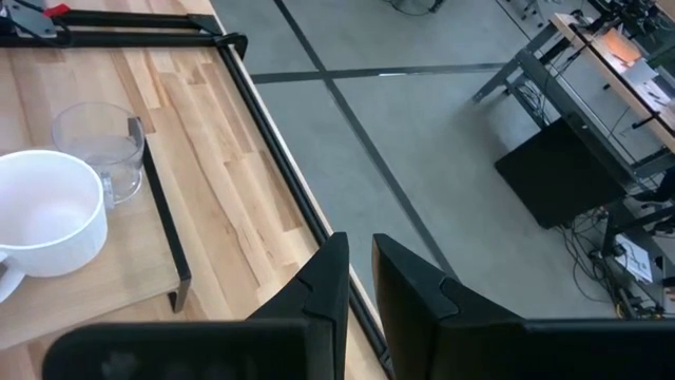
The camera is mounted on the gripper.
Query: Are the gripper fingertips closer than 800 mm to the cup near [97, 130]?
Result: Yes.
Query: Please say whether the white mug near [53, 205] lies to the right of the robot's hand.
Result: No.
Query: Along the gripper's pointing direction, would the white mug near [53, 205] lie beyond a 430 mm advance?
Result: No.
